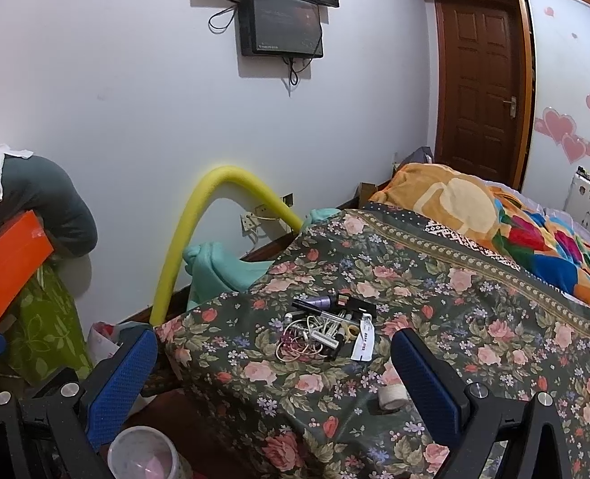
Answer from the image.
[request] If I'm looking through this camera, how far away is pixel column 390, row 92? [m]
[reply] 1.758 m
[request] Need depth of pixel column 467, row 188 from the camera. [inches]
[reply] 26.4 in
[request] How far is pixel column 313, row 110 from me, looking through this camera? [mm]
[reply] 1294 mm
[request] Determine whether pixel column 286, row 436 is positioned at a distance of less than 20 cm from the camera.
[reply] no
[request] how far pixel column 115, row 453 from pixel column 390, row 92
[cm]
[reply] 237.9 cm
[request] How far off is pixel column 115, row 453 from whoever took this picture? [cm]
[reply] 41.3 cm
